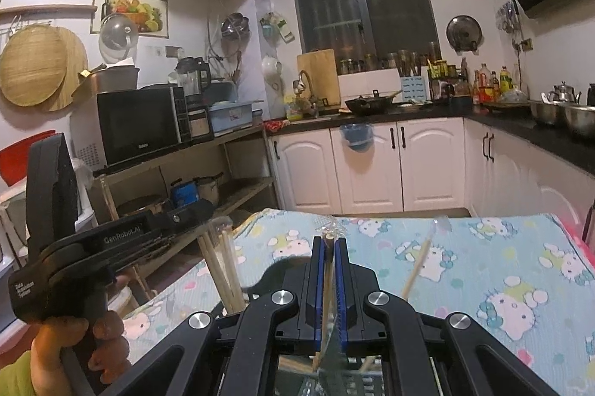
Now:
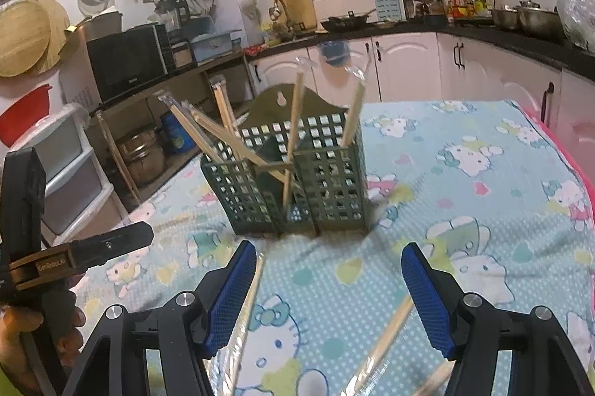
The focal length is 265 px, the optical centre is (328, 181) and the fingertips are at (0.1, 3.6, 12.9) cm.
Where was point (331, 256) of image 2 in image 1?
out of view
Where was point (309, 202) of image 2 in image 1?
[329, 390]
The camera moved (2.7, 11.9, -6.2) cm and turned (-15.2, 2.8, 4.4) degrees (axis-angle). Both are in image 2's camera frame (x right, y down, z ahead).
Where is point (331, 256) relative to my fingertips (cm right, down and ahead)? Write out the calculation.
Same point in image 1: out of view, so can't triangulate
Depth by eye ≈ 26.9 cm
Right of the camera ≈ 0.3 cm
Down from the camera ≈ 7.9 cm
From the fingertips = (right, down, depth) − fingertips = (0.3, 7.9, 26.9) − (0.1, 3.6, 12.9) = (0.2, 4.3, 14.0) cm
If I closed now, would that point be between the fingertips? no
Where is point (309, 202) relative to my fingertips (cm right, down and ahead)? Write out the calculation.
Same point in image 1: (329, 390)
Lens distortion: too large to triangulate
Depth by eye ≈ 28.1 cm
Right of the camera = (x − centre x) × depth / focal length = (309 − 328) × 28.1 / 265 = -2.0 cm
Down from the camera = (y − centre y) × depth / focal length = (202 − 181) × 28.1 / 265 = 2.2 cm
From the fingertips = (right, down, depth) − fingertips = (-2.0, 2.2, 28.1) − (0.1, 3.6, 12.9) = (-2.1, -1.4, 15.2) cm
If I closed now, would that point be between the fingertips? no
